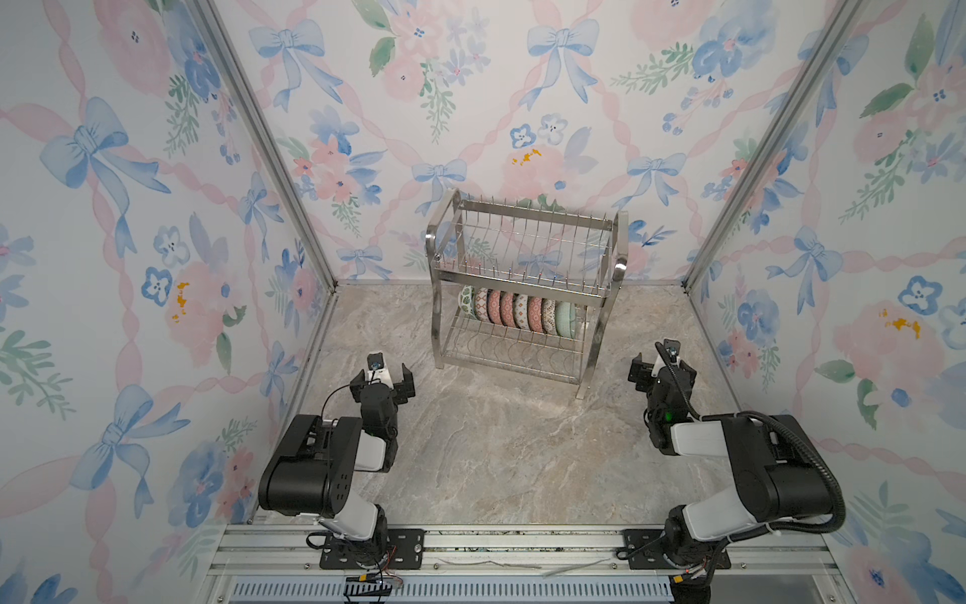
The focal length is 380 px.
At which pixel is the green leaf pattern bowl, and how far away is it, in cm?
(466, 299), 102.6 cm
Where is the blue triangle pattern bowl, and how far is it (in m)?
(482, 308), 1.026 m
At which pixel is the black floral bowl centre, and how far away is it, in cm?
(493, 300), 102.1 cm
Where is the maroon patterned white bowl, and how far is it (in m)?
(549, 305), 1.007 m
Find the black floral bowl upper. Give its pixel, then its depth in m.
(534, 309), 1.001 m
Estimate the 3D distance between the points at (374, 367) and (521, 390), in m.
0.395
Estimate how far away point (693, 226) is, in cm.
110.8
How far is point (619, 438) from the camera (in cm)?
90.8
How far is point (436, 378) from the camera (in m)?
1.009
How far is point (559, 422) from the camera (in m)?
0.933
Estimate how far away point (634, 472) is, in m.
0.856
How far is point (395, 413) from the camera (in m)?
0.800
